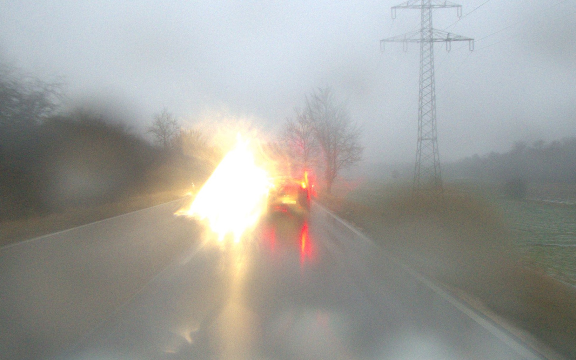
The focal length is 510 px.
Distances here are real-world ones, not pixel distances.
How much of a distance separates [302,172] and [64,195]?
1156cm

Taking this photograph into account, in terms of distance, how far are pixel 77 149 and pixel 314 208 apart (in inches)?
558

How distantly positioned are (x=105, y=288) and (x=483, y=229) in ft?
139

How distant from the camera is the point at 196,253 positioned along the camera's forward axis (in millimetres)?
10004

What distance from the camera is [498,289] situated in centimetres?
699

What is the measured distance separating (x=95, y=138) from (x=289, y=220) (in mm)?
16327

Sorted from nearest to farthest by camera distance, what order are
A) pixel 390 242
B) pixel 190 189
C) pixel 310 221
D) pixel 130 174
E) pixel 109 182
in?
pixel 390 242 < pixel 310 221 < pixel 109 182 < pixel 130 174 < pixel 190 189

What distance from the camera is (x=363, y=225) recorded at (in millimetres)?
15540

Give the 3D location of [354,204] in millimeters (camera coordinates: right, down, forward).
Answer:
(3088, 1087, 23856)

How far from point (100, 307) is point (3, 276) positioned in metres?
2.51

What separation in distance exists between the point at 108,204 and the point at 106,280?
1782cm

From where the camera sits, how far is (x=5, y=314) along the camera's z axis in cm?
560

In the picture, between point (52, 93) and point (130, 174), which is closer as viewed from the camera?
point (52, 93)

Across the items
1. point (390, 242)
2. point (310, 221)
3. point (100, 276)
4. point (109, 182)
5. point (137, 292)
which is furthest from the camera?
point (109, 182)

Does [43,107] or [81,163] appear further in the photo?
[81,163]

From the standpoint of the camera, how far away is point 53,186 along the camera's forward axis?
2176 centimetres

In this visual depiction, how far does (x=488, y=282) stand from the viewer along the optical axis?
719 cm

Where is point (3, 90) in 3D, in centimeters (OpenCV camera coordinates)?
(-1152, -347, 2079)

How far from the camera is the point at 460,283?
7.37 meters

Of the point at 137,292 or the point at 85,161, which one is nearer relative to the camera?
the point at 137,292

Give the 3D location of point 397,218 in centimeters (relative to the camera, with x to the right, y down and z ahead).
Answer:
(353, 118, 1648)

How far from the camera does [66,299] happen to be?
20.6 ft

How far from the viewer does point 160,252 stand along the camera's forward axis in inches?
394
